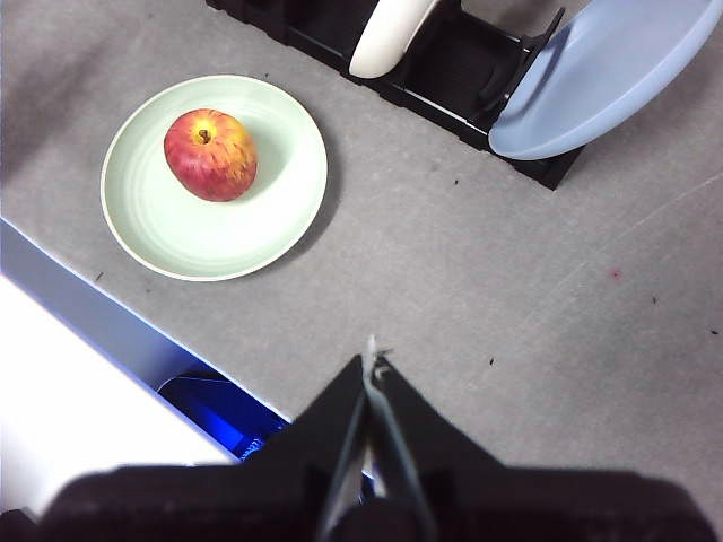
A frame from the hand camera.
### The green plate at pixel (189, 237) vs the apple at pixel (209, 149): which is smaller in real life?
The apple.

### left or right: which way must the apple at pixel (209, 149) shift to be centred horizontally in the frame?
Right.

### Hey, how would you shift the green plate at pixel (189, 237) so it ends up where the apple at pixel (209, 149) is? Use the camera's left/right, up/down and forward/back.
3.4 centimeters to the right, 6.7 centimeters up, 4.9 centimeters back.

